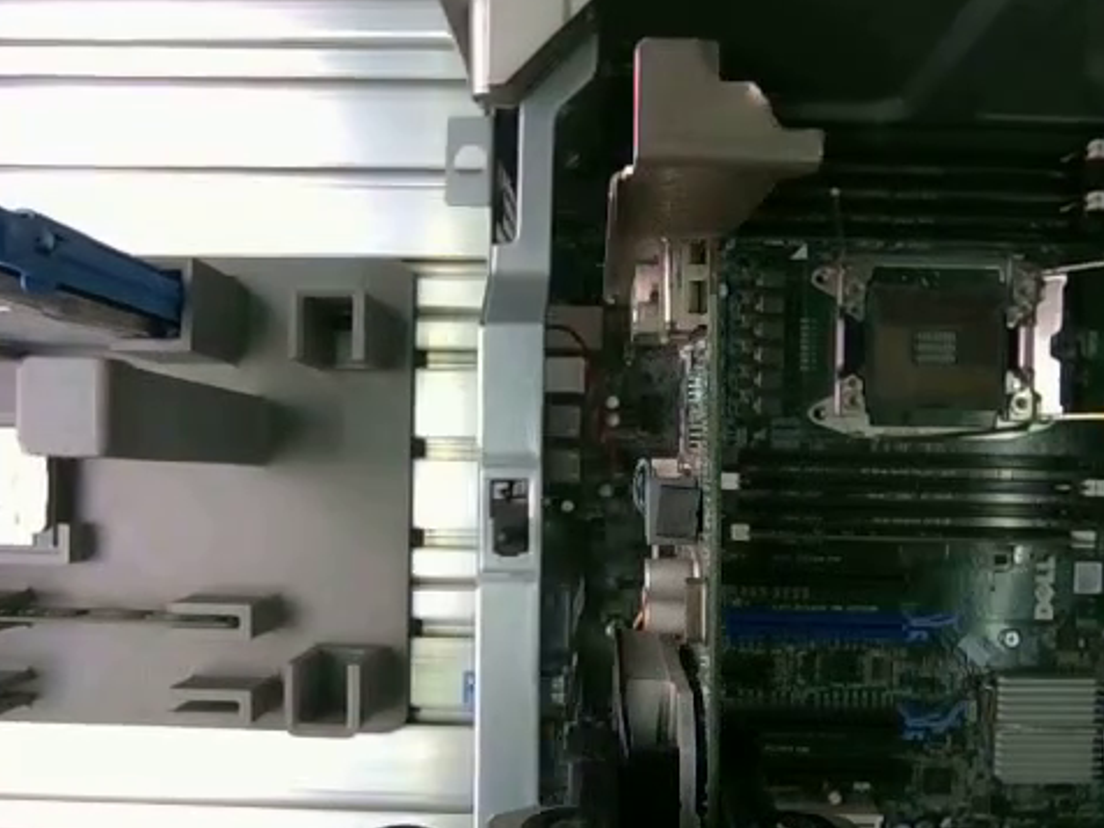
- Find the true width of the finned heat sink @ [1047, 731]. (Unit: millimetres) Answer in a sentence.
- A grasp on the finned heat sink @ [1047, 731] requires a jaw opening of about 44 mm.
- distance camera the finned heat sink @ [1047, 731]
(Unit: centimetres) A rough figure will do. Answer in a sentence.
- Relative to the camera, the finned heat sink @ [1047, 731] sits at a depth of 38 cm.
